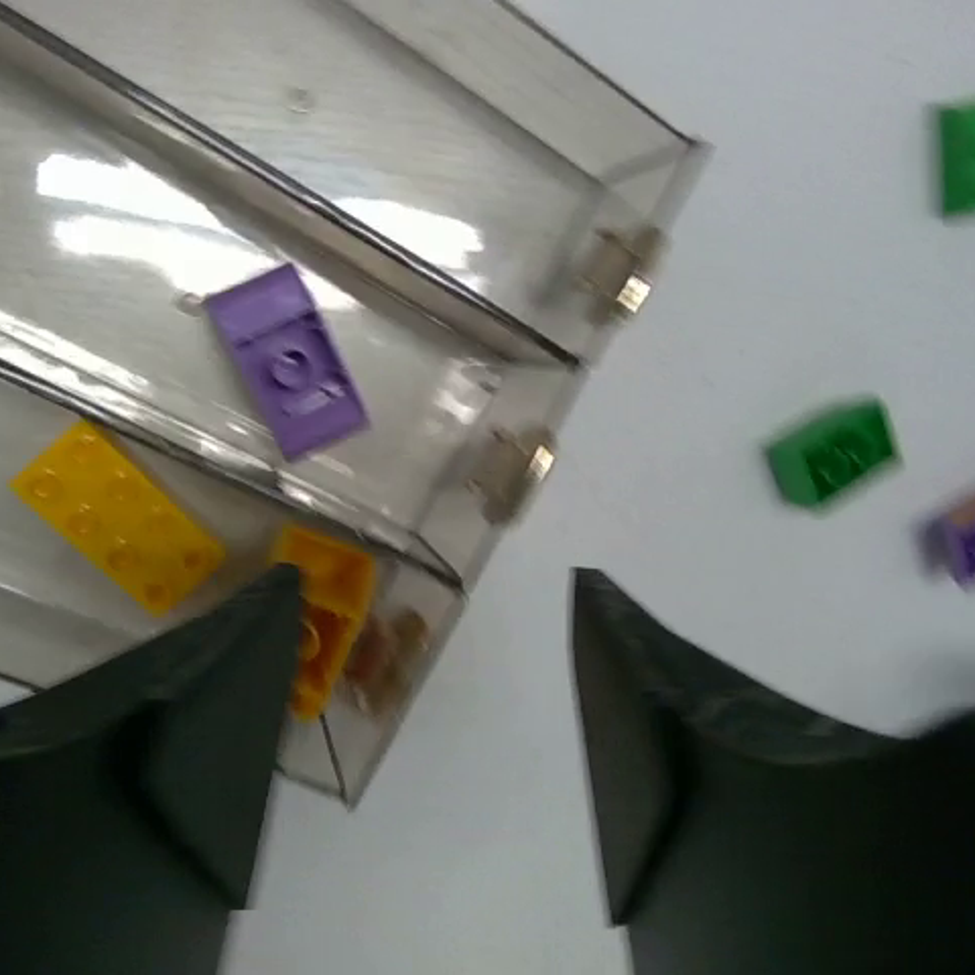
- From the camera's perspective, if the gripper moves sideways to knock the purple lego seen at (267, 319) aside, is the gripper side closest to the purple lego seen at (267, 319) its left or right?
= left
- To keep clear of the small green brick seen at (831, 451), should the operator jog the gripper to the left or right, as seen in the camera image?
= left
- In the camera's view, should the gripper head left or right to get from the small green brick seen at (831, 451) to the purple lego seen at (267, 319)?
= left
